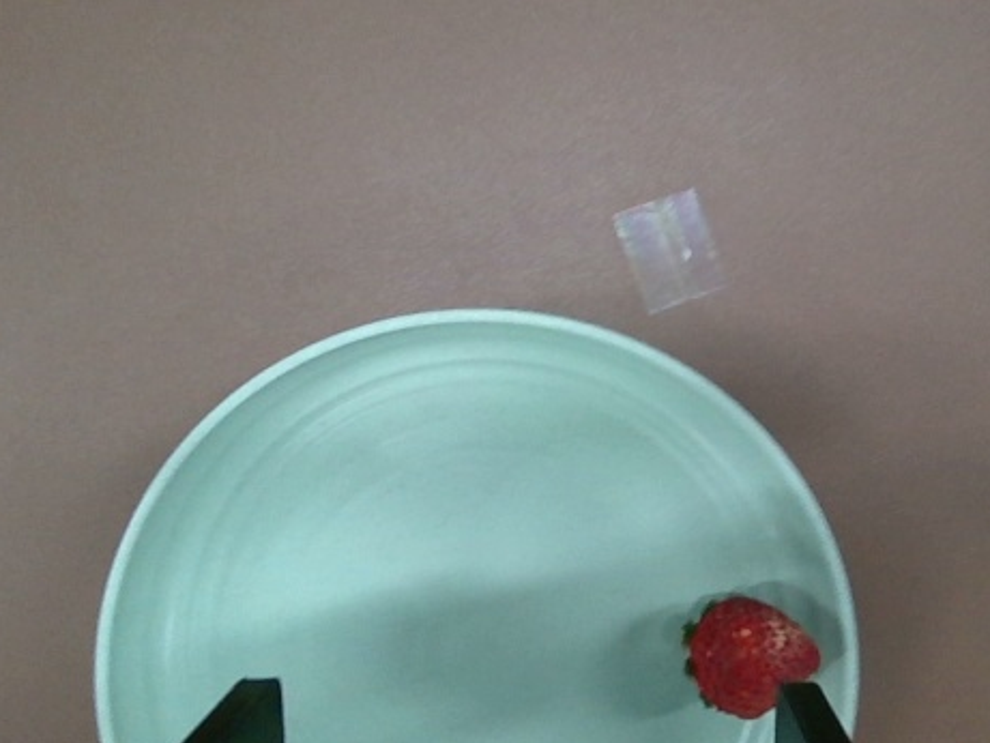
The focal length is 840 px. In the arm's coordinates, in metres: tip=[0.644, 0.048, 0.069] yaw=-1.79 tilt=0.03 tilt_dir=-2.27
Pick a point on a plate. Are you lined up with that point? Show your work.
Plate: at (456, 525)
Where the gripper would land: (542, 578)
Offset right in the image ~ -0.023 m
Offset up in the image ~ 0.016 m
Image right, in the arm's axes = (cos(yaw), sin(yaw)) = (cos(-1.79), sin(-1.79)) = (-0.217, -0.976)
Image up, in the arm's axes = (-sin(yaw), cos(yaw)) = (0.976, -0.217)
Move = offset right * image right + offset up * image up = -0.023 * (-0.217, -0.976) + 0.016 * (0.976, -0.217) = (0.021, 0.019) m
Target = tip + move = (0.644, 0.048) + (0.021, 0.019) = (0.665, 0.067) m
Length of the move = sqrt(0.021**2 + 0.019**2) = 0.028 m
Lined up (within 0.02 m)? 0.028 >= 0.02, so no
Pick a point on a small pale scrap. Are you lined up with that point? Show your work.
Small pale scrap: at (666, 237)
Where the gripper would land: (542, 578)
Offset right in the image ~ 0.038 m
Offset up in the image ~ 0.096 m
Image right, in the arm's axes = (cos(yaw), sin(yaw)) = (cos(-1.79), sin(-1.79)) = (-0.217, -0.976)
Image up, in the arm's axes = (-sin(yaw), cos(yaw)) = (0.976, -0.217)
Move = offset right * image right + offset up * image up = 0.038 * (-0.217, -0.976) + 0.096 * (0.976, -0.217) = (0.085, -0.058) m
Target = tip + move = (0.644, 0.048) + (0.085, -0.058) = (0.729, -0.010) m
Length of the move = sqrt(0.085**2 + (-0.058)**2) = 0.103 m
Lined up (within 0.02 m)? 0.103 >= 0.02, so no
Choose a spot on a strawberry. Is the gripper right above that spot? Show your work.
Strawberry: at (746, 649)
Where the gripper would land: (542, 578)
Offset right in the image ~ 0.053 m
Offset up in the image ~ -0.012 m
Image right, in the arm's axes = (cos(yaw), sin(yaw)) = (cos(-1.79), sin(-1.79)) = (-0.217, -0.976)
Image up, in the arm's axes = (-sin(yaw), cos(yaw)) = (0.976, -0.217)
Move = offset right * image right + offset up * image up = 0.053 * (-0.217, -0.976) + (-0.012) * (0.976, -0.217) = (-0.023, -0.049) m
Target = tip + move = (0.644, 0.048) + (-0.023, -0.049) = (0.621, -0.001) m
Length of the move = sqrt((-0.023)**2 + (-0.049)**2) = 0.054 m
Lined up (within 0.02 m)? 0.054 >= 0.02, so no
